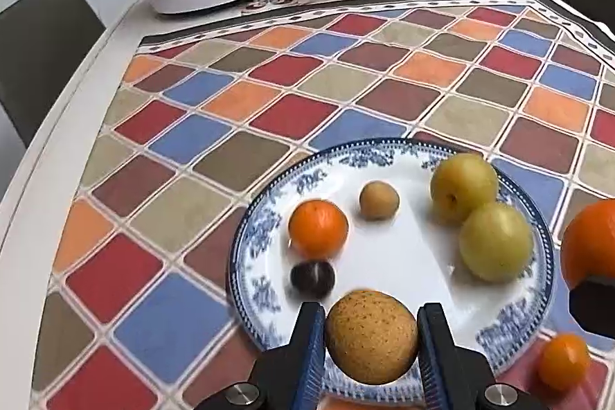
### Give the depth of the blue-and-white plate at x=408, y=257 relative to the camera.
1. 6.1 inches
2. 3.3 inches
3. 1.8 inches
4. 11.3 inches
4

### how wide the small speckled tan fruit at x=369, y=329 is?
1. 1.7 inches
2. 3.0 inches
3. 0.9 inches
3

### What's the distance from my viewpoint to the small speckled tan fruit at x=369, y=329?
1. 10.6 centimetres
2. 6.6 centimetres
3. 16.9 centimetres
1

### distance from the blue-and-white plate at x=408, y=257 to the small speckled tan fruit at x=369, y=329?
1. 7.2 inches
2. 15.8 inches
1

